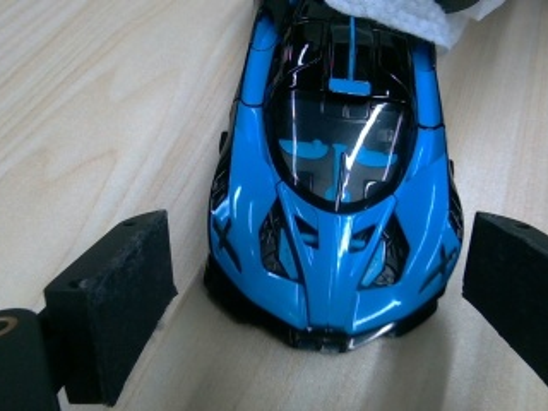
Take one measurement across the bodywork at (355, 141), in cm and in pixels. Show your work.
Real span ≈ 9.6 cm
Endpoints: (303, 345), (385, 28)
Span in the image = sqrt((385 - 303)^2 + (345 - 28)^2) = 327 px
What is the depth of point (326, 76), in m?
0.106
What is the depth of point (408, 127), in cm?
10.7
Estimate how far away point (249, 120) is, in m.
0.107
